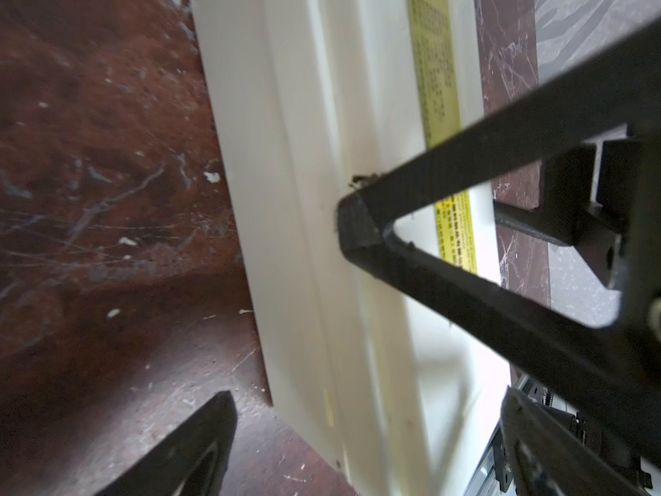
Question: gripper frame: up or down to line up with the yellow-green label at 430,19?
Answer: up

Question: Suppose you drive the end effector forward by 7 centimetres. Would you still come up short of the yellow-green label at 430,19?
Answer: no

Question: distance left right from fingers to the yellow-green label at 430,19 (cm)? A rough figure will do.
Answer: right by 2 centimetres

